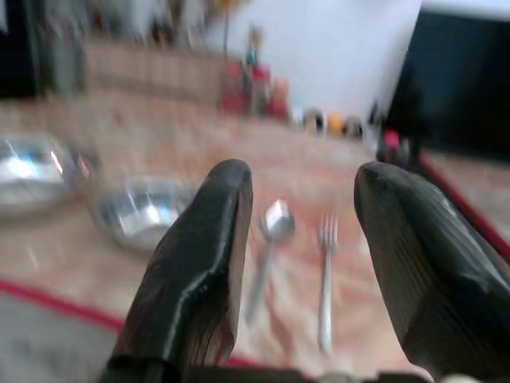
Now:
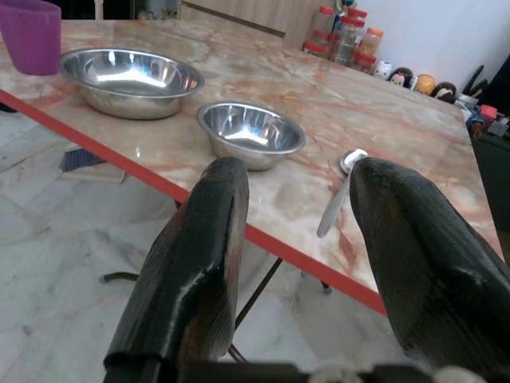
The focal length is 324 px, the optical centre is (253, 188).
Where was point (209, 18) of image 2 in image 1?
[118, 87]
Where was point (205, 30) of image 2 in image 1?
[112, 100]
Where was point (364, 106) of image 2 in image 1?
[281, 156]
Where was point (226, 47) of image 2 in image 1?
[135, 115]
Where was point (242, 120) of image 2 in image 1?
[147, 199]
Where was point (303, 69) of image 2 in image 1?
[218, 128]
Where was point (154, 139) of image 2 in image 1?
[41, 240]
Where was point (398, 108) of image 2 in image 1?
[313, 153]
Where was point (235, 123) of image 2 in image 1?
[140, 204]
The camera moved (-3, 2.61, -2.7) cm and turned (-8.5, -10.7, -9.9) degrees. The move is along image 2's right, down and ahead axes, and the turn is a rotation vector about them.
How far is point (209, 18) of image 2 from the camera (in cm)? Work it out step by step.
In image 1: (118, 87)
Lens distortion: small
Corrected for the turn = (118, 87) rotated by (8.5, 10.7, 9.9) degrees = (202, 21)
Disparity in x = 202 - 209 = -7 px, too small to triangulate
Estimated depth ≈ 139.1 cm
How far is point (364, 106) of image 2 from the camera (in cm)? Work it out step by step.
In image 1: (281, 156)
Lens distortion: small
Corrected for the turn = (281, 156) rotated by (8.5, 10.7, 9.9) degrees = (355, 116)
Disparity in y = 116 - 106 = 10 px
Pixels from centre = 116 - 188 = -72 px
Depth = (focal length · move down - pixels from centre · move ahead) / disparity = (324 · 2.61 - (-72) · (-2.7)) / 10 = (845.64 - 194.4) / 10 = 651.24 / 10 = 65.1 cm
